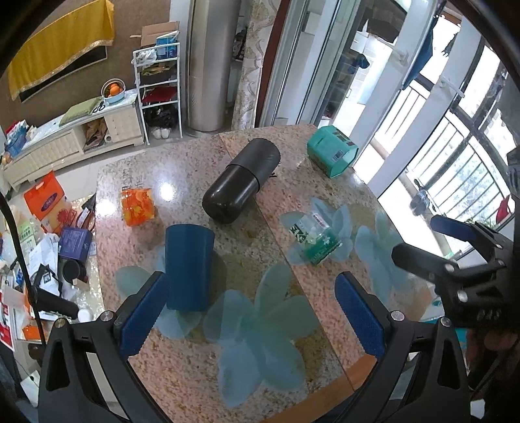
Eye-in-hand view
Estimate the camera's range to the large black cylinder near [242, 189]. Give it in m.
0.325 metres

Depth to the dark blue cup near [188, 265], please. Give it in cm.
24.6 centimetres

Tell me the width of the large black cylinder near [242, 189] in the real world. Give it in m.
0.070 metres

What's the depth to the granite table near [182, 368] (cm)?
21.6 centimetres

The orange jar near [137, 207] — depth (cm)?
28.1 centimetres

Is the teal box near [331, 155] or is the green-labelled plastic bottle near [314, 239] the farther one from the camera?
The teal box

